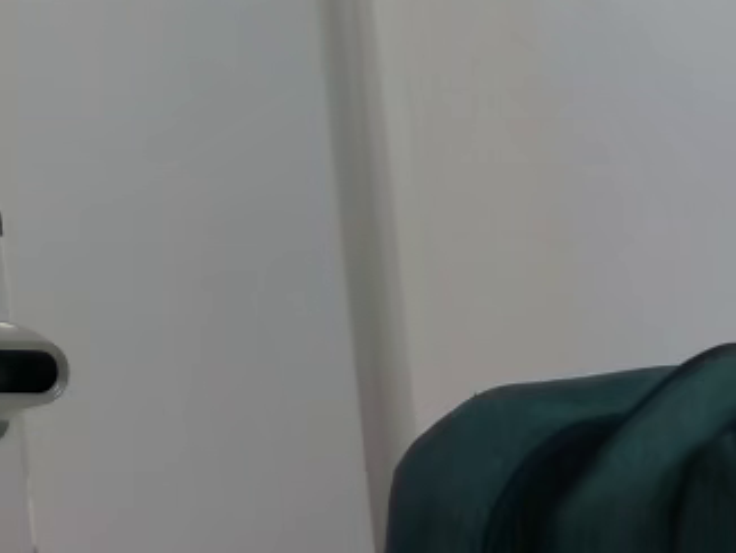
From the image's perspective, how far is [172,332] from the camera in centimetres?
140.3

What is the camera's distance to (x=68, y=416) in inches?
54.59

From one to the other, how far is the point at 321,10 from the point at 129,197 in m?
0.279

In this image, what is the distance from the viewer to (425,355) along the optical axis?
129.9 centimetres

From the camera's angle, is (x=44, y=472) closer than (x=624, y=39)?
No

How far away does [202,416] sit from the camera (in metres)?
1.404

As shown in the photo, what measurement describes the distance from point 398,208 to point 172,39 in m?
0.303

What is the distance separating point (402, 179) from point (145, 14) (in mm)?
332

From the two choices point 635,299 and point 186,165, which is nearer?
point 635,299

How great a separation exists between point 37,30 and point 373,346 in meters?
0.471

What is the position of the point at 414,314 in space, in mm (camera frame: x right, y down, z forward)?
(45, 37, 1313)

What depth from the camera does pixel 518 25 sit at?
1073 millimetres

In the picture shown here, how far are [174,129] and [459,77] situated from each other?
0.361 metres

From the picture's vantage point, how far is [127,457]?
1.393 metres

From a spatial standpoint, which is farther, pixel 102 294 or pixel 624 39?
pixel 102 294

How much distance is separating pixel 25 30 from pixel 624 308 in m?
0.728

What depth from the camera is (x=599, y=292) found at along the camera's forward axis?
3.286ft

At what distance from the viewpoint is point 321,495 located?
1417mm

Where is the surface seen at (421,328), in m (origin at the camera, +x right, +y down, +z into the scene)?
(0.051, 0.049, 1.299)

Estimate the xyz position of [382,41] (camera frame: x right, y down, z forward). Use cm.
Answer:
(1.4, -22.4, 131.7)

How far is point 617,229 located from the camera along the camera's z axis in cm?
97.3
